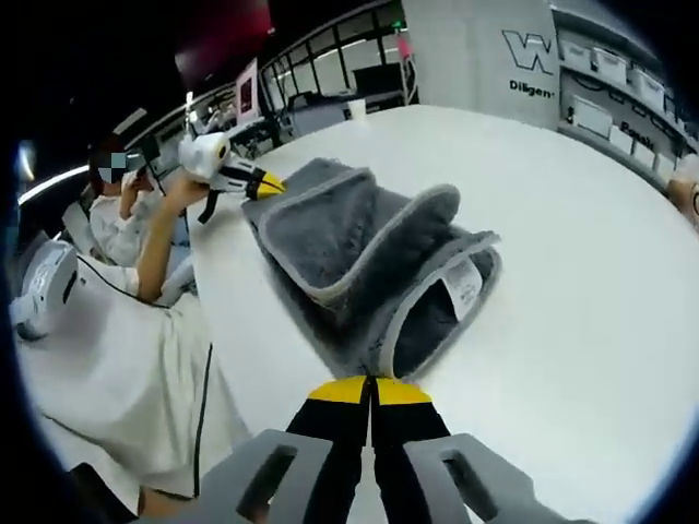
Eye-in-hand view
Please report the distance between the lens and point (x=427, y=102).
approx. 217.6 centimeters
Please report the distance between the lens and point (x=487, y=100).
approx. 180.1 centimeters
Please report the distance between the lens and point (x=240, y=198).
approx. 43.7 centimeters
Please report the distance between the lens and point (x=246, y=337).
approx. 19.1 centimeters
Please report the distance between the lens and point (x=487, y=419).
approx. 11.3 centimeters
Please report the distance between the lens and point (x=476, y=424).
approx. 11.3 centimeters
